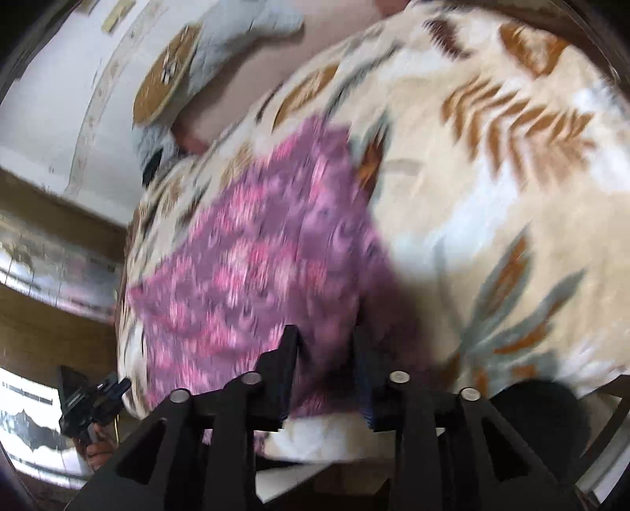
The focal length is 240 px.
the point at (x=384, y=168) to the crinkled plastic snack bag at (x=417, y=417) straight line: Crinkled plastic snack bag not found.
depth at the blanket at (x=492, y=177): 12.5cm.
